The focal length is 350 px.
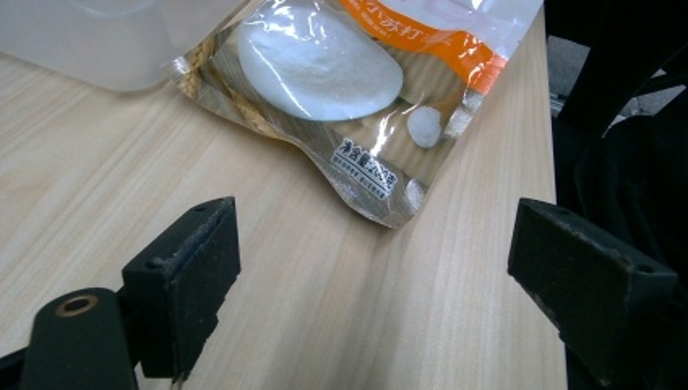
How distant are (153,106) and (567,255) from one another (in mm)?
202

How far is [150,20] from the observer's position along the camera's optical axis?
0.544ft

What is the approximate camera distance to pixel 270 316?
0.141 m

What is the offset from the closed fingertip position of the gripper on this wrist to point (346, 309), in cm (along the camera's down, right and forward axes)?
(4.0, -0.9, 3.3)

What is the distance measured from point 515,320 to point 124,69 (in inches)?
8.69

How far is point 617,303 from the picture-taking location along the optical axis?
0.212 ft

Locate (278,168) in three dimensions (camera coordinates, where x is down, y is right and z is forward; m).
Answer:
(-0.014, -0.034, 0.182)

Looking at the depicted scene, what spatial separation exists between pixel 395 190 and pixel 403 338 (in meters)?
0.066

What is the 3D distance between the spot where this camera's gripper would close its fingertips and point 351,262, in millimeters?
51

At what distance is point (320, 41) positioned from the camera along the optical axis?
7.82 inches

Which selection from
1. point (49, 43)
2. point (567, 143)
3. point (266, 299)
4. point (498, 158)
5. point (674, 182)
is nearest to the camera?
point (266, 299)

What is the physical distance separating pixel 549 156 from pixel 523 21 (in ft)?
0.308

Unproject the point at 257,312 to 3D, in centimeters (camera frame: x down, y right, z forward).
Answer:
(4.7, -3.5, 14.1)

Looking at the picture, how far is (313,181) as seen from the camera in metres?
0.181

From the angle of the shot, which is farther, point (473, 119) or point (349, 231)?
point (473, 119)

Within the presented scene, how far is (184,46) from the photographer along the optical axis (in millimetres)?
205

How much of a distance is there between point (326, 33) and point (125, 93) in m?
0.118

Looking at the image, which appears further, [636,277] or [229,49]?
[229,49]

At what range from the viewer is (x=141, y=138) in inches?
7.03

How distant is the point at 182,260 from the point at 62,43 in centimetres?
16.4

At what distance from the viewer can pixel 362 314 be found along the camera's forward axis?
147 mm

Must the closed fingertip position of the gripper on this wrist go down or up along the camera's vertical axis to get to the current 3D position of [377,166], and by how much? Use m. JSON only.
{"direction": "up", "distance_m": 0.021}

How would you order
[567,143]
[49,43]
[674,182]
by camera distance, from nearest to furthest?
[49,43]
[674,182]
[567,143]

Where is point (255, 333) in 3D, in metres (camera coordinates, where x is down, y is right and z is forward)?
(0.054, -0.034, 0.136)

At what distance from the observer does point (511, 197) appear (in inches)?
7.72

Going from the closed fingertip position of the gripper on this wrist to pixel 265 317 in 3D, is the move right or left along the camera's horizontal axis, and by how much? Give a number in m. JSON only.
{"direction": "left", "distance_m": 0.041}

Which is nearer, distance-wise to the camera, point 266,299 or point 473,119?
point 266,299
